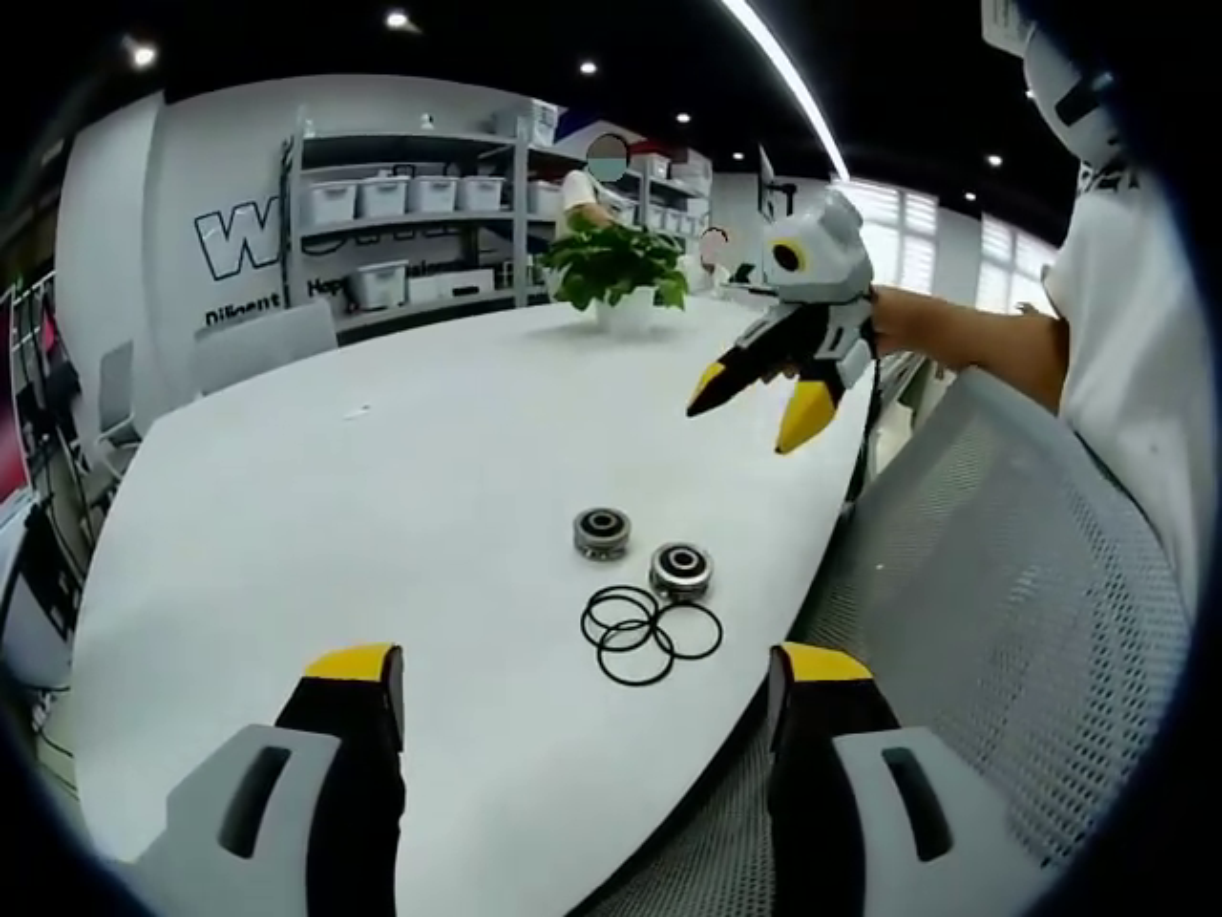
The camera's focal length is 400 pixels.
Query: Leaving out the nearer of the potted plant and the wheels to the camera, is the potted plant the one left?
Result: yes
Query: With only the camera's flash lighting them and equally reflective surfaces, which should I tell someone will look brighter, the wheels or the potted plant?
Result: the wheels
